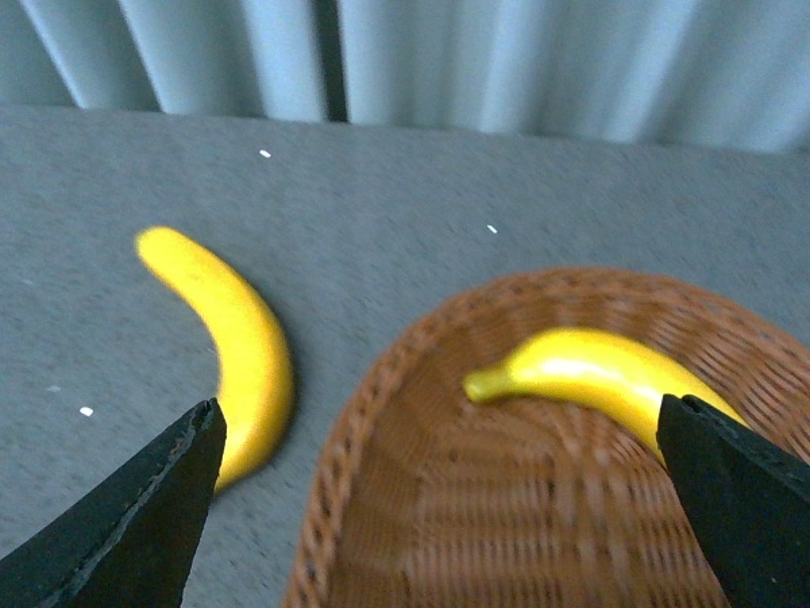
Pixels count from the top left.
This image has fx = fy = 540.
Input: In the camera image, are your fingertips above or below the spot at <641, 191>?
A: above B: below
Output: B
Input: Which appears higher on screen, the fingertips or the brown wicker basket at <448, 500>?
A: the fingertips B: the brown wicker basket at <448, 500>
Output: A
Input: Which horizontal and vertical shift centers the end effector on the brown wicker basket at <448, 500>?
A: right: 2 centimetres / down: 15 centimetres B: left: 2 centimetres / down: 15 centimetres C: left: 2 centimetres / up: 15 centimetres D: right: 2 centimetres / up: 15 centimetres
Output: A
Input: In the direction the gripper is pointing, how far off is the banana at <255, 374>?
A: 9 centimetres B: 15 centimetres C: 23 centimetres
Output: B
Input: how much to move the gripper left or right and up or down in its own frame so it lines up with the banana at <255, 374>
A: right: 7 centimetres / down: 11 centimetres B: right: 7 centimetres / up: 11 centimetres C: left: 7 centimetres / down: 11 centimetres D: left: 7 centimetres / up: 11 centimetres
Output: C
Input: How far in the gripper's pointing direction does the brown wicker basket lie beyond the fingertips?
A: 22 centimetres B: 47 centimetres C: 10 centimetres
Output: C
